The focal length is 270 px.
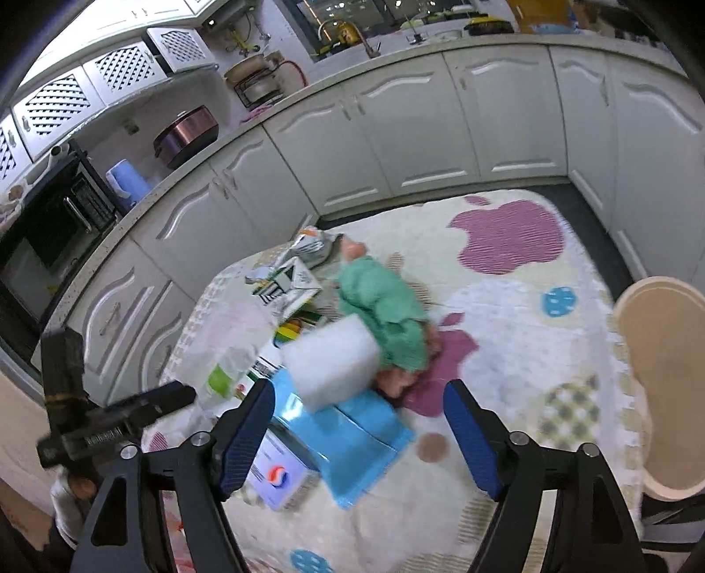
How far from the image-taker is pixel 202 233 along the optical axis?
0.822 metres

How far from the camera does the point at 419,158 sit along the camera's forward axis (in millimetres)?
1094

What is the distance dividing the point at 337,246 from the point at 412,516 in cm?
31.2

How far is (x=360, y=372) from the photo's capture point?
16.3 centimetres

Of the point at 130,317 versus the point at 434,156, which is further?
the point at 434,156

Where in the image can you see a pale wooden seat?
(661,379)

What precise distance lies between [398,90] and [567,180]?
2.913 feet

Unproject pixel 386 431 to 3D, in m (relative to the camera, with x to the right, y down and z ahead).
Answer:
(0.021, 0.077, 0.164)

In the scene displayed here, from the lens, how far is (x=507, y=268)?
0.218m

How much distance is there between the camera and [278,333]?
0.829ft

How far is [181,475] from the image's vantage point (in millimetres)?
54

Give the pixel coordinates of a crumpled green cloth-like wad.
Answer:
(384, 309)

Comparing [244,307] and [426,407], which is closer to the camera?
[426,407]

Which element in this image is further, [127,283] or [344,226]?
[127,283]

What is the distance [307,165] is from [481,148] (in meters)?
0.858

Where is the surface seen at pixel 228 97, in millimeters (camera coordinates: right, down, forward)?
(-803, -1380, 1186)

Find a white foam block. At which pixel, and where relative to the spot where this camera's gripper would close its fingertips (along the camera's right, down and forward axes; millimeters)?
(333, 364), offset (-13, -7, 29)

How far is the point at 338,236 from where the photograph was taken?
1.193 ft

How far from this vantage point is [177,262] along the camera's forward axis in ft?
2.419

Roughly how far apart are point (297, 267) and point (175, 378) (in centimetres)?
30.0
